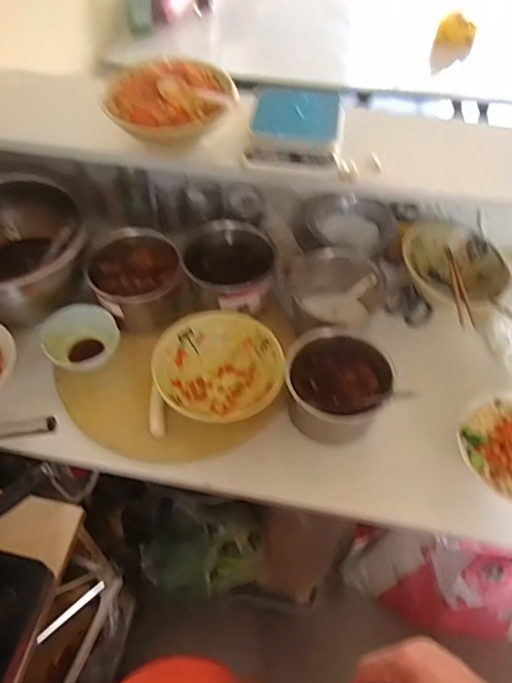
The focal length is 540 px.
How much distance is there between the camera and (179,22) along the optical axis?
154.0cm

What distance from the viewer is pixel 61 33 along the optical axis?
4.184ft

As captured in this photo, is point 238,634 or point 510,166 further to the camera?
point 238,634

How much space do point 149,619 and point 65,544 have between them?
1.685ft

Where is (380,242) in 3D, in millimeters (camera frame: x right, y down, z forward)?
(209, -164, 942)

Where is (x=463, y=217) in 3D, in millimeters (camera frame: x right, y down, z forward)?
(367, -217, 999)

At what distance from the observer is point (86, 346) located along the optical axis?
2.790 feet

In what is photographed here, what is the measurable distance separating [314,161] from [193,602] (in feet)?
2.947

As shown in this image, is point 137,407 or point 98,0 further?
point 98,0

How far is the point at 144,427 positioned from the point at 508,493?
0.509 m

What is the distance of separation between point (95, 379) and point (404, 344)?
0.510 meters

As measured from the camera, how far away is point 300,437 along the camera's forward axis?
82.9 centimetres

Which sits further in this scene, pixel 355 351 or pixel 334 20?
pixel 334 20

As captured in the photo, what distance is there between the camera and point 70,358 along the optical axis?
835 millimetres

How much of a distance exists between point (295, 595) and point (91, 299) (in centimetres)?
67.8

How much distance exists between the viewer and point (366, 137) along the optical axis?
3.511 ft

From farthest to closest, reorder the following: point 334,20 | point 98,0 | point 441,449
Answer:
point 334,20, point 98,0, point 441,449

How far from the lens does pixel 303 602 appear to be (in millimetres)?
1040

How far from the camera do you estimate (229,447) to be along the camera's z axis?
78.9cm

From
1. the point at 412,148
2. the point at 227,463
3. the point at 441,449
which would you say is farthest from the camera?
the point at 412,148

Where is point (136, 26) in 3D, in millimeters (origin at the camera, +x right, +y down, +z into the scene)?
(-317, -820, 1474)

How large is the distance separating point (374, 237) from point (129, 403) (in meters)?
0.497

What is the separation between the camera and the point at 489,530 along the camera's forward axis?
0.835 meters
